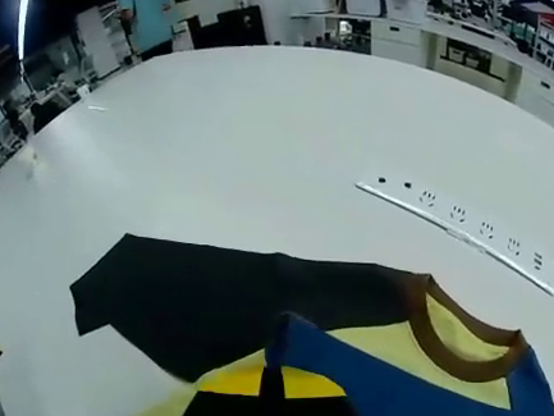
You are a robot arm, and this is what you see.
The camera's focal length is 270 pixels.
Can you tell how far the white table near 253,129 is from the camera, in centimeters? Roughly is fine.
Roughly 45 centimeters.
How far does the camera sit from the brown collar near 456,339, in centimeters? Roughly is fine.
Roughly 17 centimeters.
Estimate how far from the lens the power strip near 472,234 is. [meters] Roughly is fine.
Roughly 0.25 meters.
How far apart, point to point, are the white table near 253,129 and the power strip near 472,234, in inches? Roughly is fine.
Roughly 14 inches.
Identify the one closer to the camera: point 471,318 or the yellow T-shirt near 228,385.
The yellow T-shirt near 228,385.
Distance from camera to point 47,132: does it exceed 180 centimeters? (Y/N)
N.
